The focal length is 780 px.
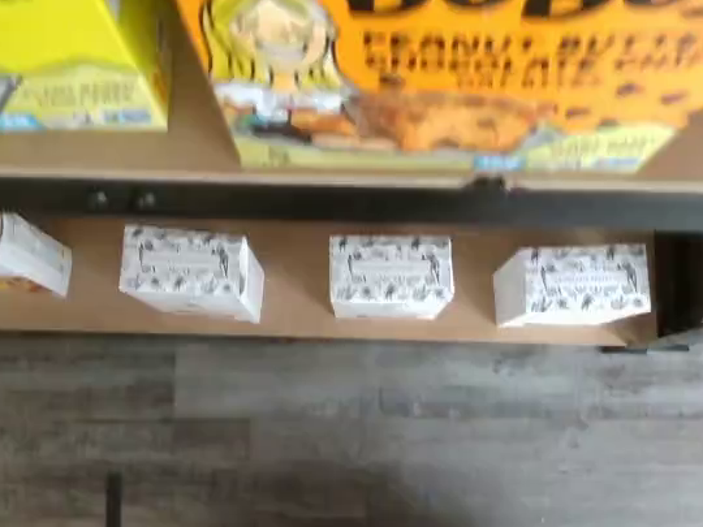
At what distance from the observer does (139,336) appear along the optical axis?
3.344 feet

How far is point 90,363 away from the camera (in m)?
1.01

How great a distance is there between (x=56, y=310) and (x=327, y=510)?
414 mm

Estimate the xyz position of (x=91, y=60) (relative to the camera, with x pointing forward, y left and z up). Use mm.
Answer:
(258, 84, 65)

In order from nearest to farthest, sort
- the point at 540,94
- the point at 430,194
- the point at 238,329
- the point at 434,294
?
1. the point at 540,94
2. the point at 430,194
3. the point at 434,294
4. the point at 238,329

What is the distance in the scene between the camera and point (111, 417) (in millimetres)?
1000

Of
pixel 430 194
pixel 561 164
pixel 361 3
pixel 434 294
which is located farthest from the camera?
pixel 434 294

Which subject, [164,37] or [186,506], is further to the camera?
[186,506]

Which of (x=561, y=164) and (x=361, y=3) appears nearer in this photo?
(x=361, y=3)

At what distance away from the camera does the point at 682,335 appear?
0.79 metres

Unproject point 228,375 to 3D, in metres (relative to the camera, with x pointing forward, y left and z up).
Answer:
(1.009, 0.159, -0.145)

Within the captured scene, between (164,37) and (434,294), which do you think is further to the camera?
(434,294)

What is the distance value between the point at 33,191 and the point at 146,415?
711mm

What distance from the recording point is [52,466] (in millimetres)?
990

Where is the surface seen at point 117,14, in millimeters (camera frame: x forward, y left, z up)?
(243, 71, 75)

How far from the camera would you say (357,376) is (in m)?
1.01

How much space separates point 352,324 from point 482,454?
239 millimetres

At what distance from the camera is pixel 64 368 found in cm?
101.2

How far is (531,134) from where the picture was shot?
0.27 meters

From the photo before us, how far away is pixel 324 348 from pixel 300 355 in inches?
1.33

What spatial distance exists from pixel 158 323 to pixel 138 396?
0.12 metres

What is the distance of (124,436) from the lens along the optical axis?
99.5cm

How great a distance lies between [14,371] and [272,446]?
348mm
